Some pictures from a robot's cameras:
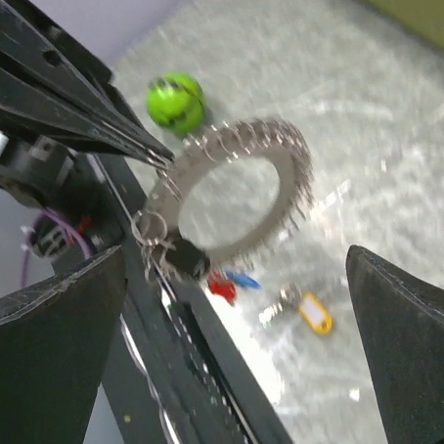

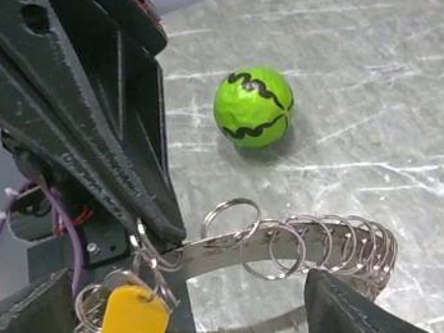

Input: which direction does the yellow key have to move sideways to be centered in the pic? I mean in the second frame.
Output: Right.
